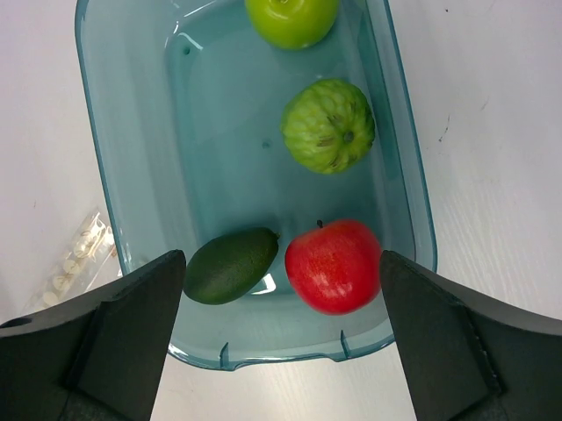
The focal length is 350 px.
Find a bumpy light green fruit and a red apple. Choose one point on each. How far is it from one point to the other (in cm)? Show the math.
Bumpy light green fruit: at (329, 125), depth ≈ 25.3 cm
Red apple: at (334, 266), depth ≈ 25.1 cm
Offset in the image plane ≈ 10.3 cm
Depth offset = 25.3 - 25.1 = 0.2 cm
Distance = sqrt(offset in the image plane^2 + depth offset^2) = sqrt(10.3^2 + 0.2^2) = 10.3 cm
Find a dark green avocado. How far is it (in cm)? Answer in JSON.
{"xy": [230, 266], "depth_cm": 29.8}
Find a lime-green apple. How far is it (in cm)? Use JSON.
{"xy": [291, 16], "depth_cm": 26.5}
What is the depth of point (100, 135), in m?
0.29
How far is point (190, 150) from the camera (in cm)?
36.1
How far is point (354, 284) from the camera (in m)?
0.25
